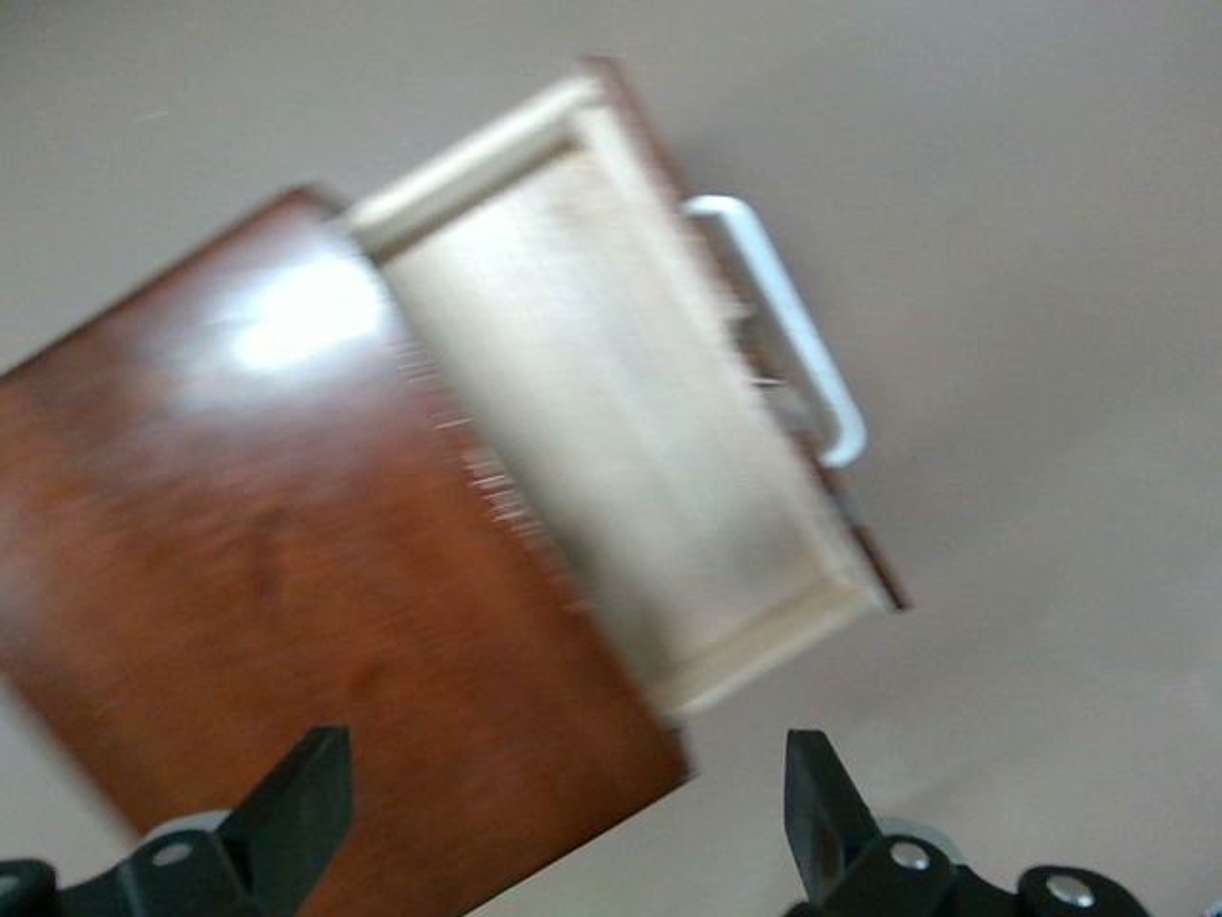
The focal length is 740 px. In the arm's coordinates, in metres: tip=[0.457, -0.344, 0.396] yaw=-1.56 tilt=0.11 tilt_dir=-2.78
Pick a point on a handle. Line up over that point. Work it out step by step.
Handle: at (736, 218)
Going straight down, the gripper lands at: (580, 477)
Gap right in the image ≈ 0.090 m
Gap up in the image ≈ 0.145 m
Image right, in the arm's axes = (cos(yaw), sin(yaw)) = (cos(-1.56), sin(-1.56)) = (0.011, -1.000)
Image up, in the arm's axes = (-sin(yaw), cos(yaw)) = (1.000, 0.011)
Move = gap right × image right + gap up × image up = 0.090 × (0.011, -1.000) + 0.145 × (1.000, 0.011) = (0.146, -0.088) m
Goal = tip + move = (0.457, -0.344) + (0.146, -0.088) = (0.603, -0.432) m
Length of the move = √(0.146² + (-0.088)²) = 0.170 m
Lined up before moving (within 0.02 m)? 0.170 ≥ 0.02, so no
